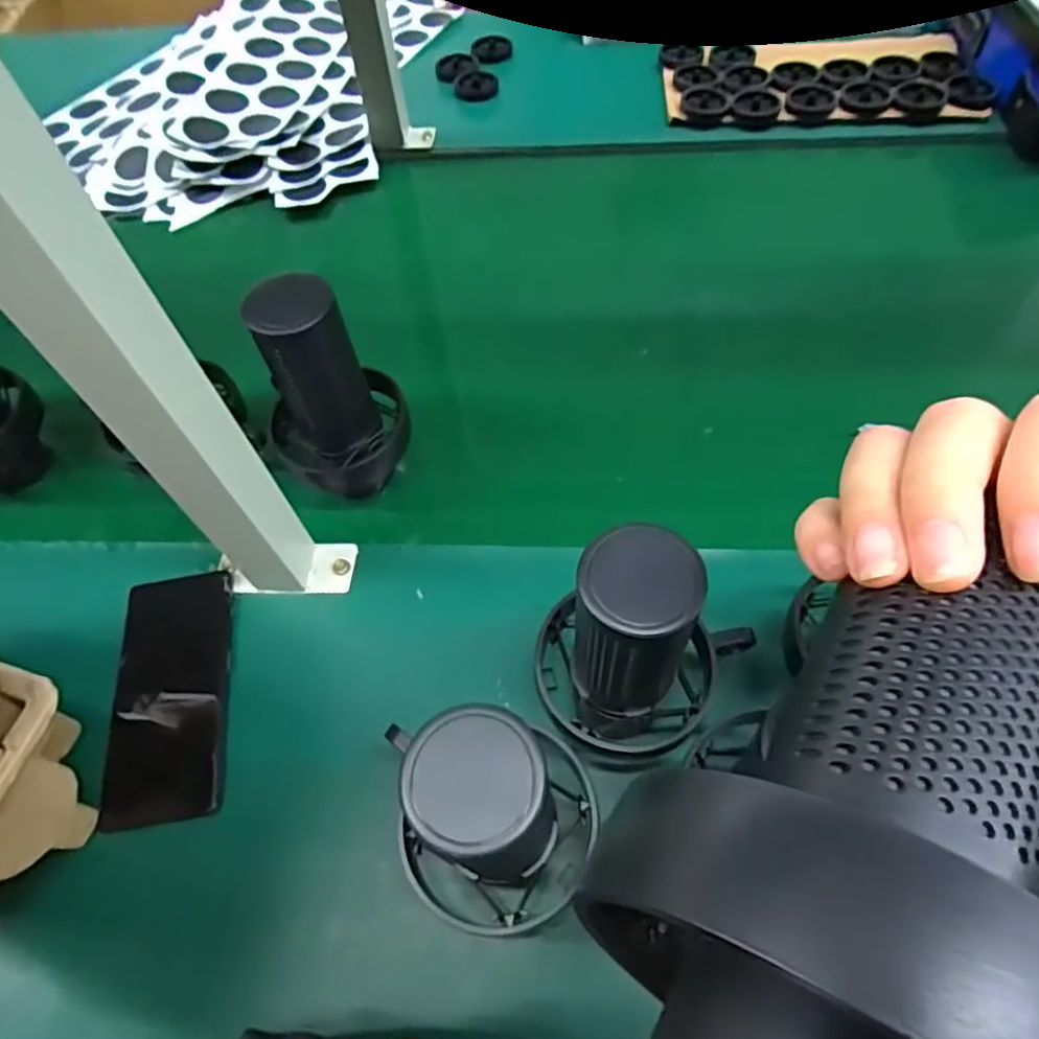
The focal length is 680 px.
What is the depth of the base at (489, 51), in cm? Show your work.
Edge pixels: (470, 50), (513, 50)
Physical size ≈ 5.3 cm
Size in pixels = 513 − 470 = 43 px
Depth = focal length × physical size ÷ size in pixels = 680 × 5.3 ÷ 43 = 83.8 cm
